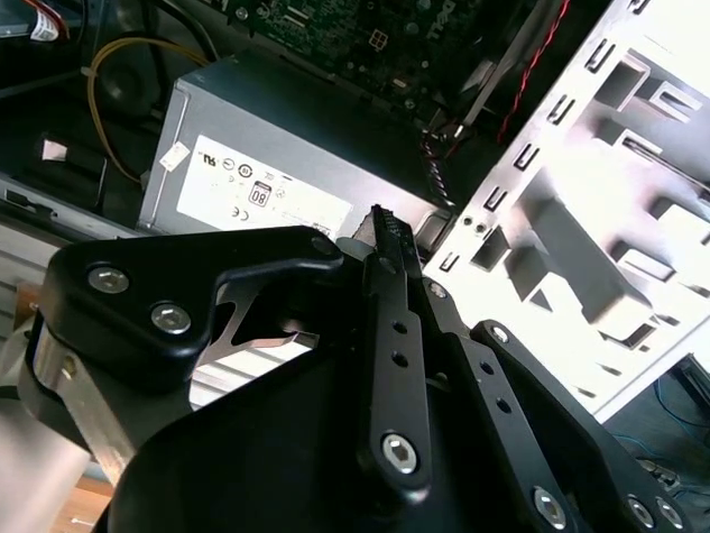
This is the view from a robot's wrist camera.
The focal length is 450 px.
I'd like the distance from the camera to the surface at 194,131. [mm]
Approximately 199 mm.
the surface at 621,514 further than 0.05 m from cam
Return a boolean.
True
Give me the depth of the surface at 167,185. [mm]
Approximately 213 mm.
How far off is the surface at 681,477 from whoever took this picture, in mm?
1880 mm, roughly.
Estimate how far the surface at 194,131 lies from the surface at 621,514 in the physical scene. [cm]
Around 20.0 cm, point to point.
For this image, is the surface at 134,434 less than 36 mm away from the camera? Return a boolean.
False
